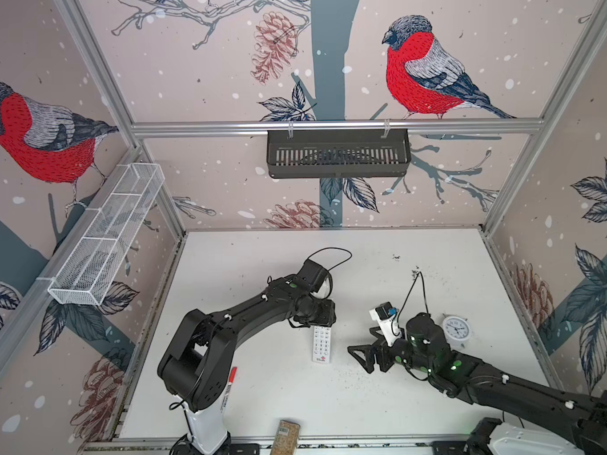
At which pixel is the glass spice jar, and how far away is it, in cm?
(284, 445), 72.8 cm
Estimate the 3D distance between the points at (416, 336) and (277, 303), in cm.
28.2
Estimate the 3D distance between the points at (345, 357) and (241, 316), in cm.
46.6
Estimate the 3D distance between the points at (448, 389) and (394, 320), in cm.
17.0
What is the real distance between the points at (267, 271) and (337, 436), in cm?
55.9
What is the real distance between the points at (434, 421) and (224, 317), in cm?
62.3
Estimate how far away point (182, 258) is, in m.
1.184
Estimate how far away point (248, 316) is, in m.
0.551
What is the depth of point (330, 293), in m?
0.783
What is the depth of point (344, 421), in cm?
81.5
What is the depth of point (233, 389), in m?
0.866
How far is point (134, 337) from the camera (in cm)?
100.6
